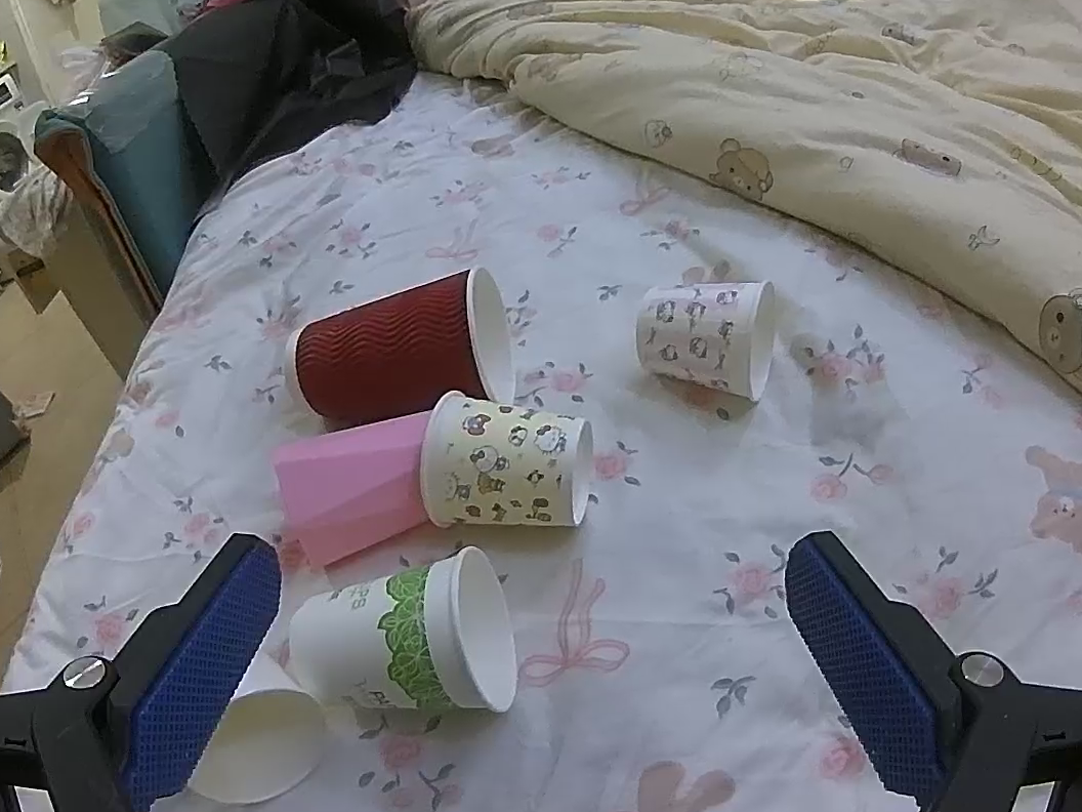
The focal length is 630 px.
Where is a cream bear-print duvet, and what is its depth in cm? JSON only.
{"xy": [1020, 141], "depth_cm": 39.5}
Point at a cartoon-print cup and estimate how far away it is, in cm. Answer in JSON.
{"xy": [507, 462], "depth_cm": 28.5}
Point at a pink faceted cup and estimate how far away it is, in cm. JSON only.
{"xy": [354, 488], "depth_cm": 29.1}
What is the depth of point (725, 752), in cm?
21.5
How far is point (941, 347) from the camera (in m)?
0.334
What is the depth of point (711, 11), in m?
0.686
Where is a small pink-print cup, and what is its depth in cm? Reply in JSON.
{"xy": [705, 334], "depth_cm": 33.6}
